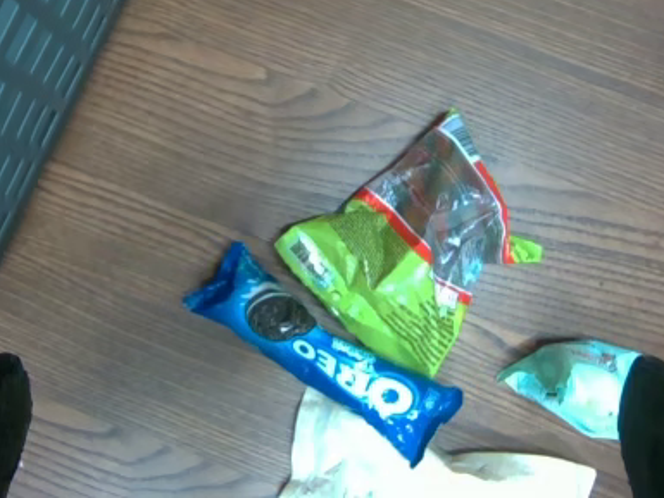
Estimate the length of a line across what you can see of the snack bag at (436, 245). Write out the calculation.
Actual size: about 13.8 cm
Edges: (339, 318), (500, 199)
Apparent size = sqrt((500 - 339)^2 + (318 - 199)^2) = 200 px
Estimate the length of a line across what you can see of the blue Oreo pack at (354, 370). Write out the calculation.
Actual size: about 18.2 cm
Edges: (217, 273), (436, 428)
Apparent size = sqrt((436 - 217)^2 + (428 - 273)^2) = 268 px
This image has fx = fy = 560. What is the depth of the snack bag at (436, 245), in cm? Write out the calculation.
Distance from the camera = focal length * actual size / apparent size = 560 * 13.8 / 200 = 38.6 cm
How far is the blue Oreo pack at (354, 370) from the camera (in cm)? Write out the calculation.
Distance from the camera = focal length * actual size / apparent size = 560 * 18.2 / 268 = 38.0 cm
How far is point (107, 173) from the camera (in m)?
0.42
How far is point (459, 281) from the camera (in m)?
0.40
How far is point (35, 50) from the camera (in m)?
0.30
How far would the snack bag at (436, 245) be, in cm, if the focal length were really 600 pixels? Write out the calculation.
Distance from the camera = focal length * actual size / apparent size = 600 * 13.8 / 200 = 41.4 cm
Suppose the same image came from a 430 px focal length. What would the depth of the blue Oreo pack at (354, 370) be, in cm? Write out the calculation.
Distance from the camera = focal length * actual size / apparent size = 430 * 18.2 / 268 = 29.2 cm
